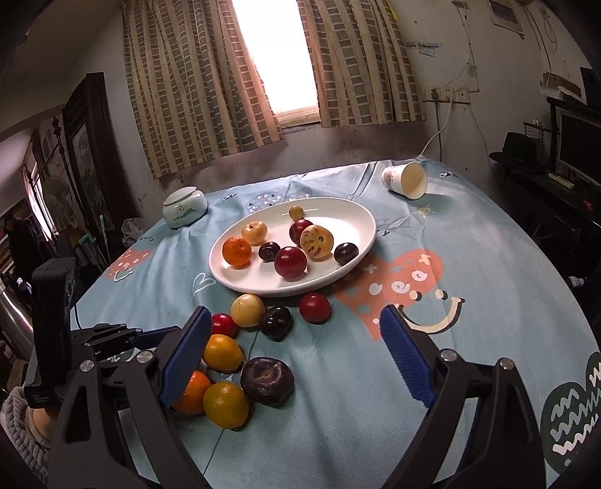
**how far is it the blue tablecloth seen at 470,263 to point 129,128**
Approximately 72.1 in

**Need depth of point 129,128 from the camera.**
Approximately 44.1 in

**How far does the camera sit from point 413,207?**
Approximately 14.9 in

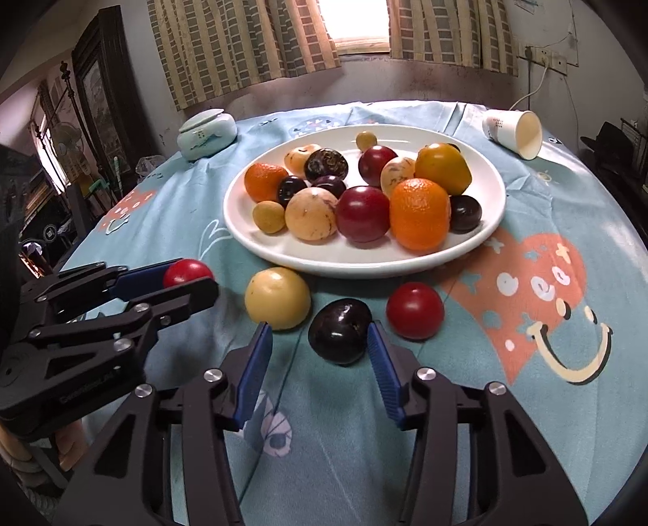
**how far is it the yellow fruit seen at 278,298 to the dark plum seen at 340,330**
Approximately 1.5 in

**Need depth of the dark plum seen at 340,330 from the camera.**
Approximately 4.6 in

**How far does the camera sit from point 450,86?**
Approximately 26.8 in

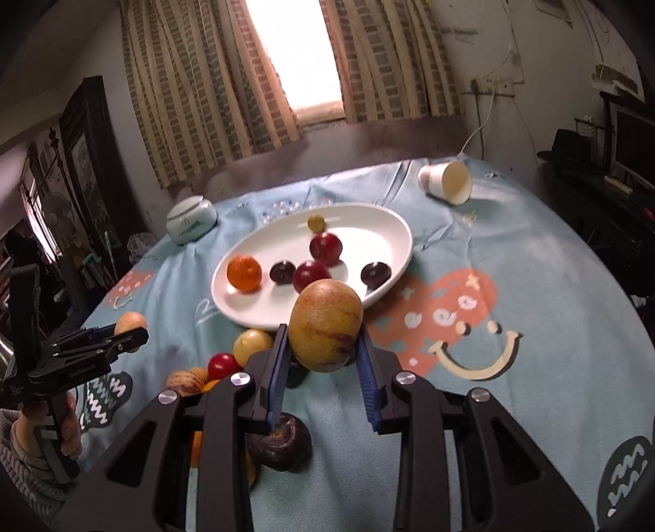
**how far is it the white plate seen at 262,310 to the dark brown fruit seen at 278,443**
Approximately 6.3 in

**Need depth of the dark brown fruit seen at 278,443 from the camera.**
Approximately 5.2 in

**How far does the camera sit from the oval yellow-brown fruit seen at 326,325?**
Approximately 4.0 in

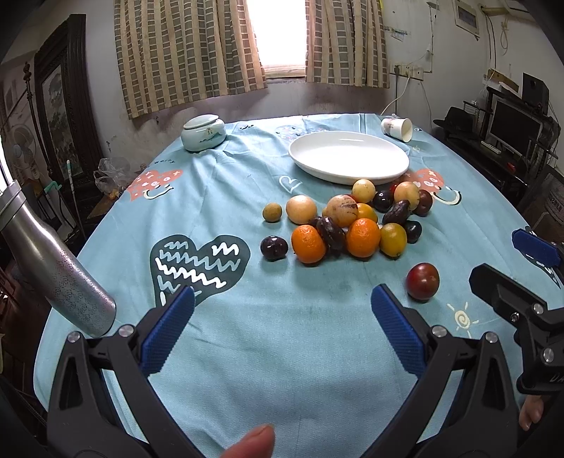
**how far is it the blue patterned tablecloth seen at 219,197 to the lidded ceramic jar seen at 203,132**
Approximately 11.1 in

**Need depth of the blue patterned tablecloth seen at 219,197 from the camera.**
Approximately 14.6 in

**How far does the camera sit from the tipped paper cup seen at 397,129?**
Approximately 20.1 in

